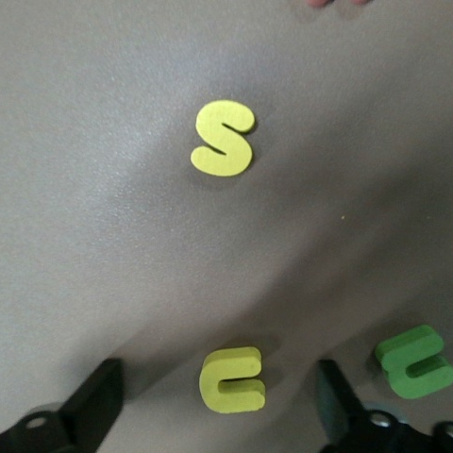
The hand-frame displacement from the fingertips to the yellow letter seen at (222,118) is 4 millimeters to the right, 102 millimeters up and 37 millimeters back.
